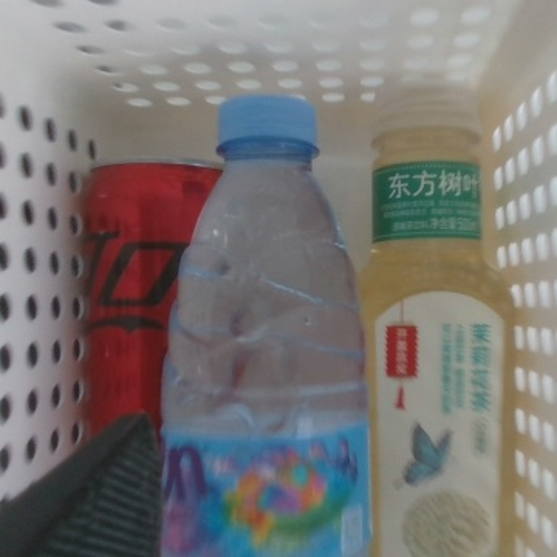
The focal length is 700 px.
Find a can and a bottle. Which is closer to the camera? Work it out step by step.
Can: at (147, 194), depth ≈ 26.3 cm
Bottle: at (265, 381), depth ≈ 20.7 cm
Depths: 20.7 < 26.3
Answer: bottle
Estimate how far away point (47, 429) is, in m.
0.247
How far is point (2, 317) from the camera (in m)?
0.223
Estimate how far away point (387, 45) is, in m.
0.244
